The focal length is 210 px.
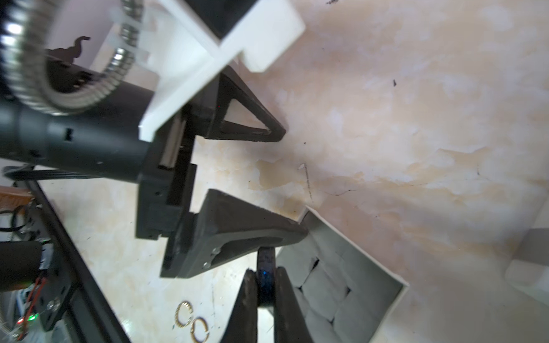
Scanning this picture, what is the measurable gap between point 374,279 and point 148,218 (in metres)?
0.136

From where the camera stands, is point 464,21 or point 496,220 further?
point 464,21

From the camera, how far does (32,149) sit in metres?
0.096

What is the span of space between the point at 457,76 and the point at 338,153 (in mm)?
104

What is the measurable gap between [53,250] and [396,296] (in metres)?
0.451

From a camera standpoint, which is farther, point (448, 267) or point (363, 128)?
point (363, 128)

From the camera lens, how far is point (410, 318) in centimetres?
14.5

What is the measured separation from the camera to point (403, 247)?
0.507 ft

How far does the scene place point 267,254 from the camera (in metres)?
0.095

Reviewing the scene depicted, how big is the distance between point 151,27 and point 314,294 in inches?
6.57

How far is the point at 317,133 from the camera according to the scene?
0.200 metres

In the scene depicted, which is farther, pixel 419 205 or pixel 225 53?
pixel 419 205

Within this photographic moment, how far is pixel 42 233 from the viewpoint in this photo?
0.340 meters

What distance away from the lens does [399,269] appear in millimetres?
153

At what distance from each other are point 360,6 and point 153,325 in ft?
1.242

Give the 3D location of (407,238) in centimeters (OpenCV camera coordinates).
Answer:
(9.4, 4.4, 15.5)

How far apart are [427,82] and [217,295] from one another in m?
0.253

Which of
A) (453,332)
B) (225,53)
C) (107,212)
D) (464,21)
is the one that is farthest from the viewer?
(107,212)

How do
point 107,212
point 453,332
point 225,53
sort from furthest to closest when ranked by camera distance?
point 107,212
point 453,332
point 225,53

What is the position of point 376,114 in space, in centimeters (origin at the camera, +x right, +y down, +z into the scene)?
(8.8, -4.7, 18.3)

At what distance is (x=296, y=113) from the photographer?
215 mm

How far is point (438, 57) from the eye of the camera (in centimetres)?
17.4

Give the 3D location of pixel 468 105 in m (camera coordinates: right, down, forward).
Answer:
(0.143, -0.046, 0.159)
